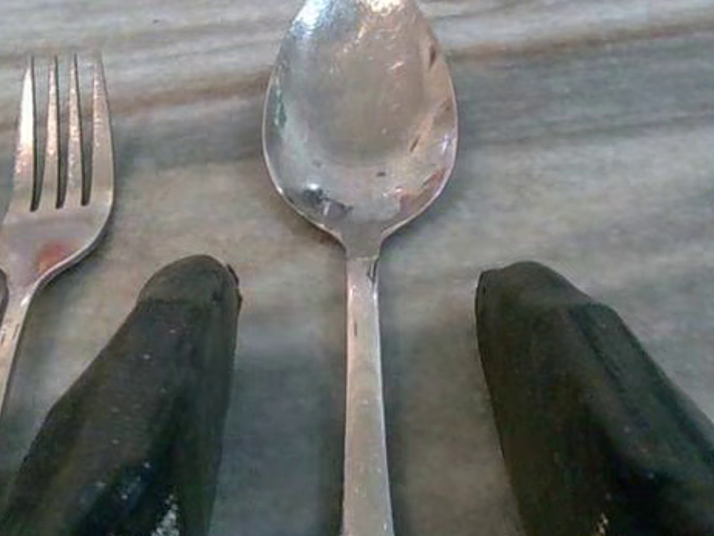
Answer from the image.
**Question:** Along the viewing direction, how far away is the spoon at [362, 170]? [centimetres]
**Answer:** Estimated at 12.8 cm.

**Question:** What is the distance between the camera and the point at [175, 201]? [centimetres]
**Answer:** 12.7 cm from the camera.

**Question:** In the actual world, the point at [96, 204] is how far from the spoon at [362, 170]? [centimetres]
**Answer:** Around 5.4 cm.

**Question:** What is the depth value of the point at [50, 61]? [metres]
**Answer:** Looks like 0.159 m.

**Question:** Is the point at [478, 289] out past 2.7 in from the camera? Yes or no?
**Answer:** yes

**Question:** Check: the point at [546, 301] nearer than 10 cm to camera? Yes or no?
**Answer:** yes

